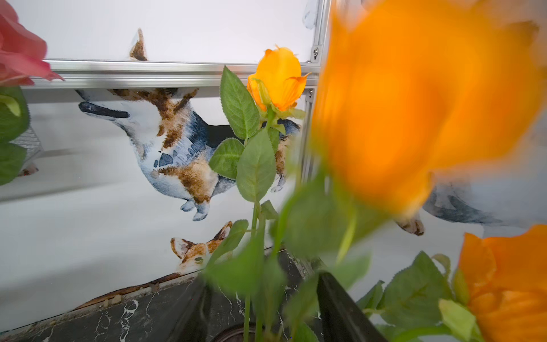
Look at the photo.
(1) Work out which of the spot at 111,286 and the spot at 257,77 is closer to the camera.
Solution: The spot at 257,77 is nearer.
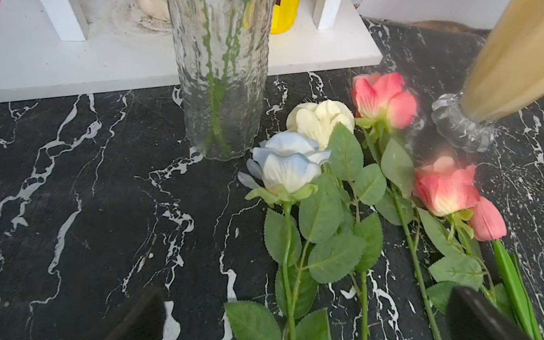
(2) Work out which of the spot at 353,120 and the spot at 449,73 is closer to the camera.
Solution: The spot at 353,120 is nearer.
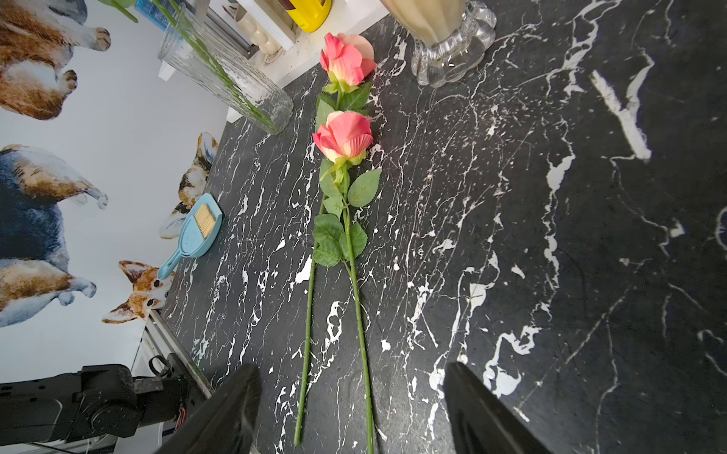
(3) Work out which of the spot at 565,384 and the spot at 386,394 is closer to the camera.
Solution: The spot at 565,384 is nearer.
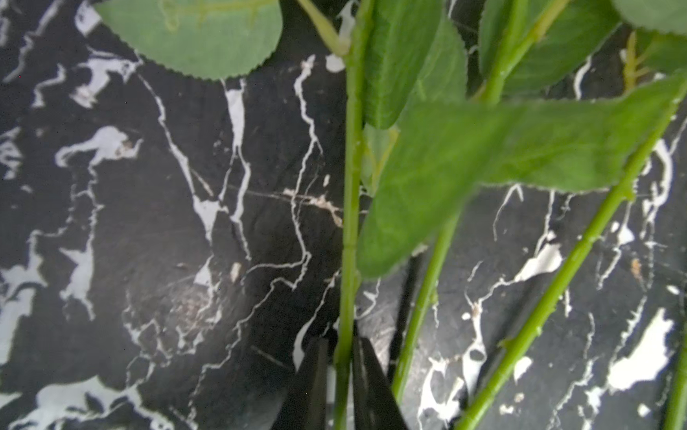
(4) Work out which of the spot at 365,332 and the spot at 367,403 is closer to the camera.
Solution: The spot at 367,403 is nearer.
